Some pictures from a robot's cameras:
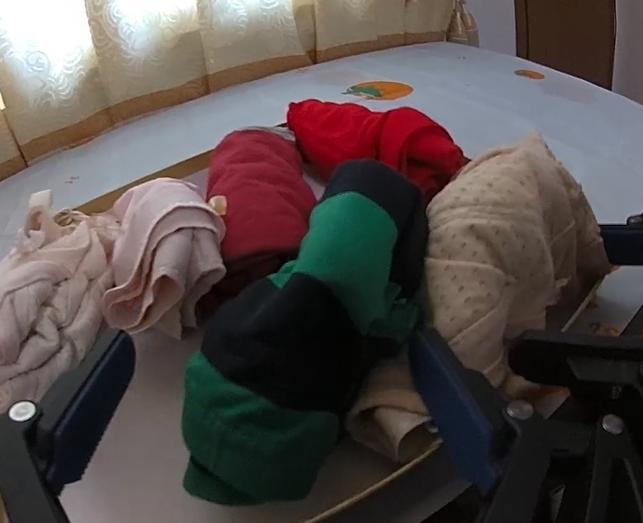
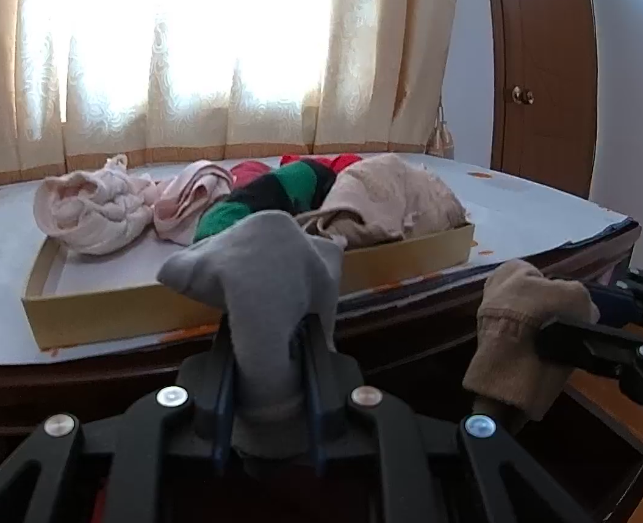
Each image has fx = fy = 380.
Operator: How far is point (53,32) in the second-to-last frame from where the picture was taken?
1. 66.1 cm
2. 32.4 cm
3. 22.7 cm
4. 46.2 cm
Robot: 2
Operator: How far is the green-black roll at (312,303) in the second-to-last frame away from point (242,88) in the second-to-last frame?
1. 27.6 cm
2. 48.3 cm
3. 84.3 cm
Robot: 2
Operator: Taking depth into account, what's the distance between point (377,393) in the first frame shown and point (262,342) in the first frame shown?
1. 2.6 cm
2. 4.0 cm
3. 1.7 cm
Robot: 2
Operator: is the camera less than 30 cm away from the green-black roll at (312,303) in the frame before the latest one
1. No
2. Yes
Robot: 2
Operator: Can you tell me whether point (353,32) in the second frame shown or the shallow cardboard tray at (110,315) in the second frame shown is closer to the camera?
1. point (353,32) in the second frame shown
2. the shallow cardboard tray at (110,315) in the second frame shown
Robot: 2
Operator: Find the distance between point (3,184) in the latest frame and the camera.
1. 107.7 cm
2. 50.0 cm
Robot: 2
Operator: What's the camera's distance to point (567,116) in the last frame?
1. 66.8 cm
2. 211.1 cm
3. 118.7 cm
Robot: 3
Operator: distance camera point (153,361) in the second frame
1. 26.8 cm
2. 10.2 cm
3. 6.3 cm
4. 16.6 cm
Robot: 4
